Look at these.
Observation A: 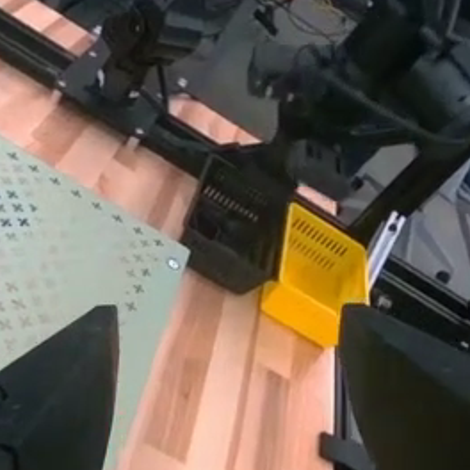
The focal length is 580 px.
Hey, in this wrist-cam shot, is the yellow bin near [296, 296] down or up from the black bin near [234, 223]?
down
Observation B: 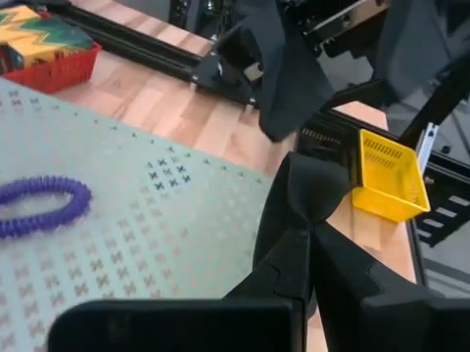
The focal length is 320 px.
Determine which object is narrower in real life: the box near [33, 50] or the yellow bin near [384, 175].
box
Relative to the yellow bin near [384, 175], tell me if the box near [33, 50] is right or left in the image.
left
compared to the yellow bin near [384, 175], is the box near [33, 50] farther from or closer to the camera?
closer
